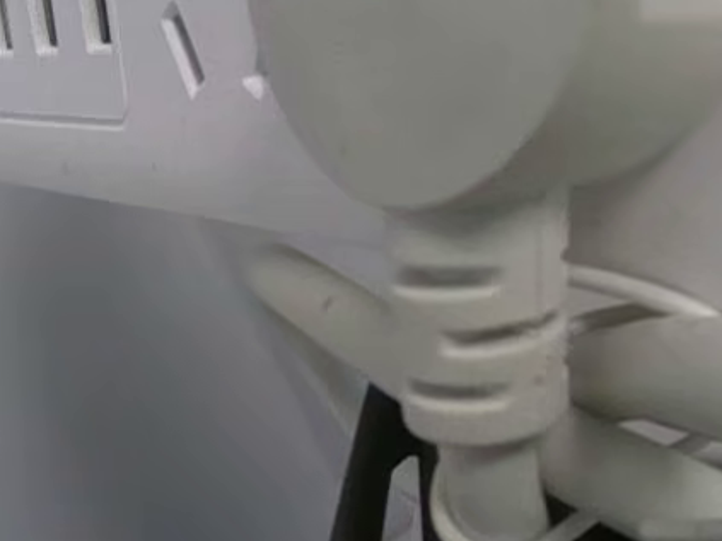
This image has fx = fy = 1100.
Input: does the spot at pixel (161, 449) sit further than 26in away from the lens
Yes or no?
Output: No.
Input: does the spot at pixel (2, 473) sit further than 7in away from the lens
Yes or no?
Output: Yes.
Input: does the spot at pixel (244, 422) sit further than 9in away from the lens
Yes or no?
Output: Yes.
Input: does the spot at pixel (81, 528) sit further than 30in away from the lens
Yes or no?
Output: No.
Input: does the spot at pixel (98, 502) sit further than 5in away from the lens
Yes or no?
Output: Yes.
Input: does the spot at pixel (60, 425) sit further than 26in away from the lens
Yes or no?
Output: No.
